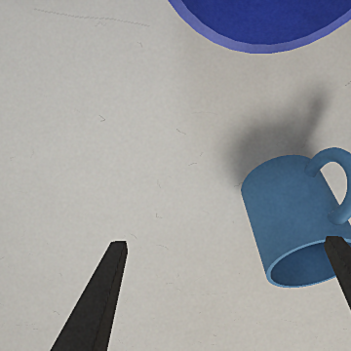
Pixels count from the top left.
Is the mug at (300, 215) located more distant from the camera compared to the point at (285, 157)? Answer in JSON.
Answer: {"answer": false}
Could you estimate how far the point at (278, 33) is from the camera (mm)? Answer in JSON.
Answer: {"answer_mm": 104}
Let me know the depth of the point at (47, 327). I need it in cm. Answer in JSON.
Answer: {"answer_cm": 44.3}
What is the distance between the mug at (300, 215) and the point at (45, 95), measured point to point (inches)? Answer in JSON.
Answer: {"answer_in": 7.0}
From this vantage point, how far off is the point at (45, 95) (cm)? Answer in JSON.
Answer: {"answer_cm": 19.7}
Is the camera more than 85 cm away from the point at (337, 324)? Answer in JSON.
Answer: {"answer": false}
